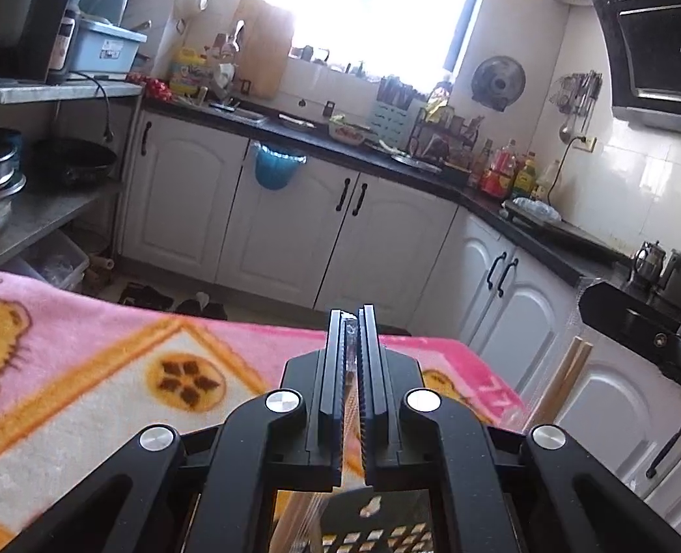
Is pixel x=178, y=453 in front of pixel x=58, y=67, as seen from the camera?
=> yep
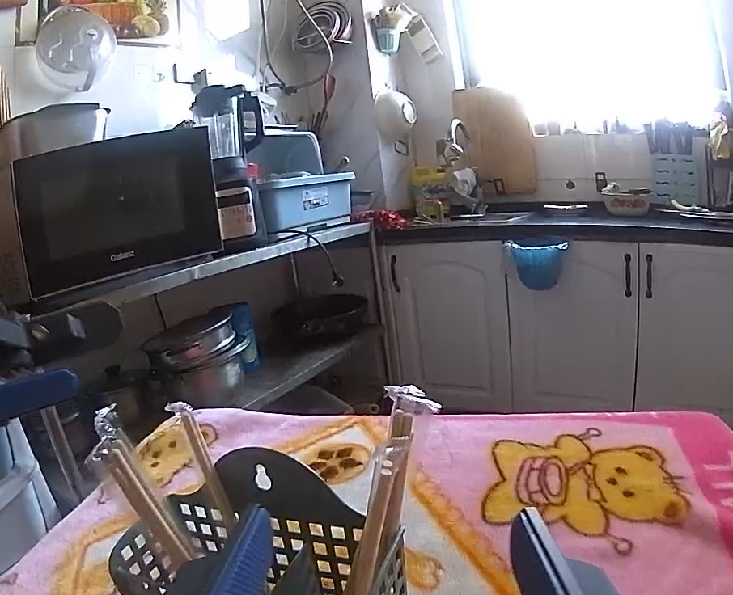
Is pixel x=366, y=77 in front of pixel x=647, y=374, as seen from the camera?
=> nope
